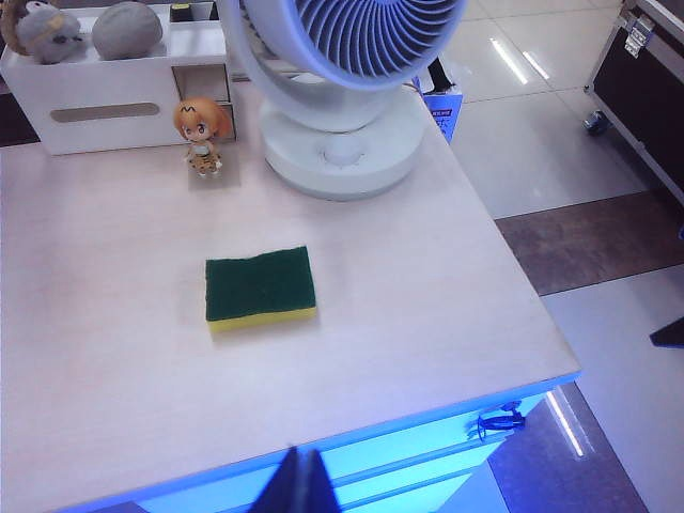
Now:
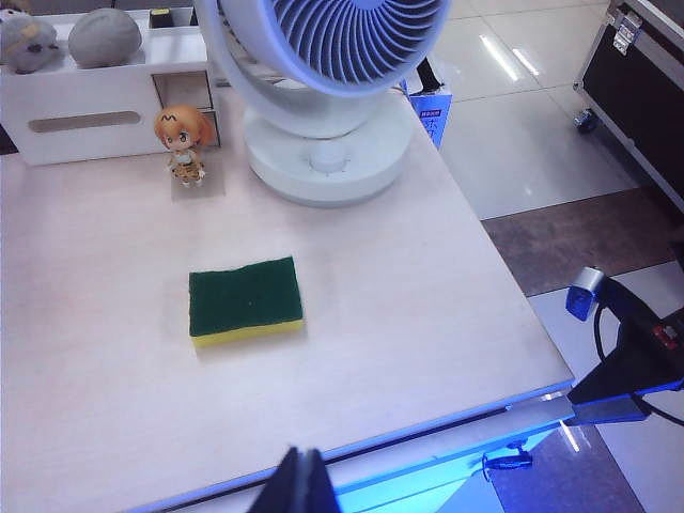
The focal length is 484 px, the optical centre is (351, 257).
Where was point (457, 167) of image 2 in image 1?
[466, 167]
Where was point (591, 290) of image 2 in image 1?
moved
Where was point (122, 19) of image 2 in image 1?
[144, 13]
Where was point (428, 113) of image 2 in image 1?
[438, 113]
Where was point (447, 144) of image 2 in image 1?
[456, 145]
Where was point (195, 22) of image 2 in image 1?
[215, 17]
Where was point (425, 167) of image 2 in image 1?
[437, 162]
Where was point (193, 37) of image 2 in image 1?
[213, 32]
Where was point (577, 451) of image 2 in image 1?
[581, 451]
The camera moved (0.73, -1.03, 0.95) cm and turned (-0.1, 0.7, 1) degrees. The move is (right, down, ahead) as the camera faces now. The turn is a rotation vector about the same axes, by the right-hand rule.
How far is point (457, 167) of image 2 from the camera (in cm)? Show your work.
Match in image 1: (466, 167)
Lens distortion: small
With the camera's turn undone = (466, 167) rotated by (0.1, -0.7, -1) degrees = (458, 164)
Disparity in y = 164 - 167 = -3 px, too small to triangulate
Estimated depth: about 175.4 cm
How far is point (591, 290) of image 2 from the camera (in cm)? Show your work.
Match in image 1: it moved, so can't triangulate
Estimated depth: about 45.3 cm
